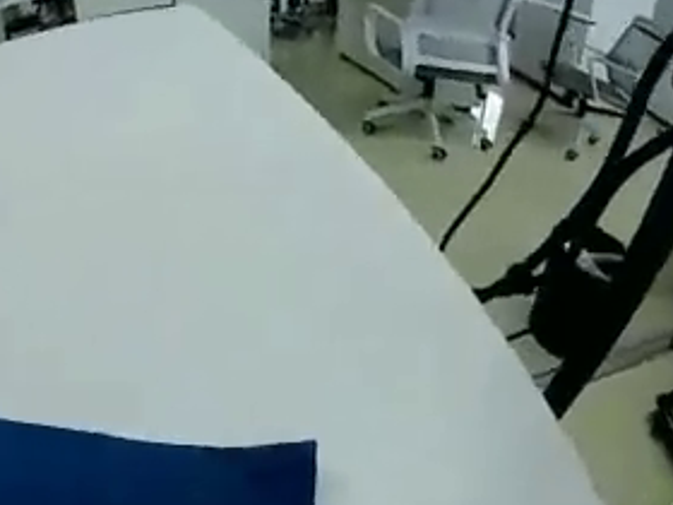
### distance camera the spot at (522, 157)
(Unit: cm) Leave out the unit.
229.6

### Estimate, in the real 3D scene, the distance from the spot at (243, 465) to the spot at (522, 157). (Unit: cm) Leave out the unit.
241.5

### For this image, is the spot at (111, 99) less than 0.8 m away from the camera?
yes

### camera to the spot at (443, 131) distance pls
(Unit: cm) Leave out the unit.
237.2

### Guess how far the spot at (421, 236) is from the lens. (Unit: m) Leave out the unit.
0.235

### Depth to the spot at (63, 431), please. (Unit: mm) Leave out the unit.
130

